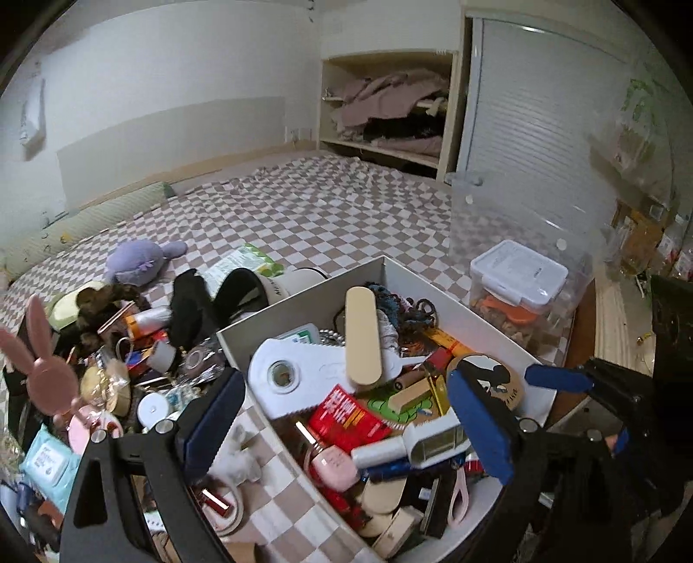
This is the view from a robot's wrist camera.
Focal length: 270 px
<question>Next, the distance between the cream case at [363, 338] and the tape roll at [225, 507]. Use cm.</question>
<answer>That's roughly 25.0 centimeters.</answer>
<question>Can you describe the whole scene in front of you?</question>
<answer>I'm looking at a room where a large surface is covered with a brown and white checkered cloth. An open white box full of small odds and ends sits in front of me, with a messy pile of other items to its left. Behind are pale walls and an open shelf holding folded fabric.</answer>
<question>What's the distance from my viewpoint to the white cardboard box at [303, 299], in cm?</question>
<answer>Maybe 32.9 centimeters.</answer>
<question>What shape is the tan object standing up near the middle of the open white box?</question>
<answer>It is a long, narrow shape with rounded ends.</answer>
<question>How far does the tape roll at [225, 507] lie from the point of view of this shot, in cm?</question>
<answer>20.2 centimeters.</answer>
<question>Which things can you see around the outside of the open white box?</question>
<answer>I can see a purple plush toy, a pink item with bunny ears, a clear container with a white lid, a larger clear plastic bin and a jumble of small items.</answer>
